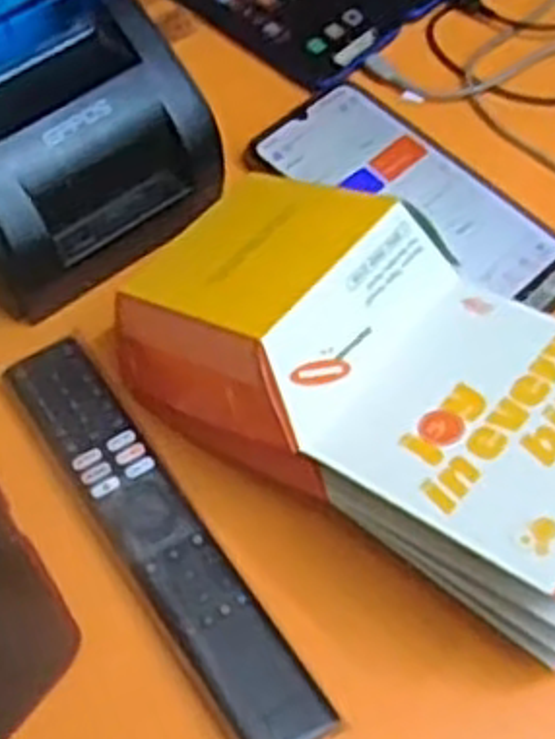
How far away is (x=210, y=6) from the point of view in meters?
0.614

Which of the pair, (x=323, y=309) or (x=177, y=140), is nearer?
(x=323, y=309)

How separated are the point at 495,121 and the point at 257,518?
254 mm

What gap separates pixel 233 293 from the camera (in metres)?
0.439

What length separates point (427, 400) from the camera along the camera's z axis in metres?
0.435

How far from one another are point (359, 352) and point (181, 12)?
265 mm

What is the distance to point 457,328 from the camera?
1.487ft

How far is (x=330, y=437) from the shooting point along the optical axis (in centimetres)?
42.5

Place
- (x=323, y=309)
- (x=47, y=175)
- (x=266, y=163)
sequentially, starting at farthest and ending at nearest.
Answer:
1. (x=266, y=163)
2. (x=47, y=175)
3. (x=323, y=309)

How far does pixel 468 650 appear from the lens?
467 mm

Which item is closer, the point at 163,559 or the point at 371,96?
the point at 163,559

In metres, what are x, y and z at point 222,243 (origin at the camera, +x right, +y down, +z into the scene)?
(-0.023, -0.052, 0.463)

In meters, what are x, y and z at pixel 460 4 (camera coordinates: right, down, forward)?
(0.101, -0.201, 0.626)

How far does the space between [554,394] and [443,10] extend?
28.7 cm

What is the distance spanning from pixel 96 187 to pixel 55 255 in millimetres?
36

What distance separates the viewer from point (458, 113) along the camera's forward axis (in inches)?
23.57

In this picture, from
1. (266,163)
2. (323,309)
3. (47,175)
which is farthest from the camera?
(266,163)

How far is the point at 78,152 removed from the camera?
1.616 ft

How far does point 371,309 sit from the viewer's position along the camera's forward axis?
17.48 inches

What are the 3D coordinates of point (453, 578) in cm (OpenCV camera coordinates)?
(6.5, 7.8, 43.0)

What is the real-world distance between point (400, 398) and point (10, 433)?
17.6cm

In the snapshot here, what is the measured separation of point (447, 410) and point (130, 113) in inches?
7.72

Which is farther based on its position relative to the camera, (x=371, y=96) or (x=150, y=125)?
(x=371, y=96)
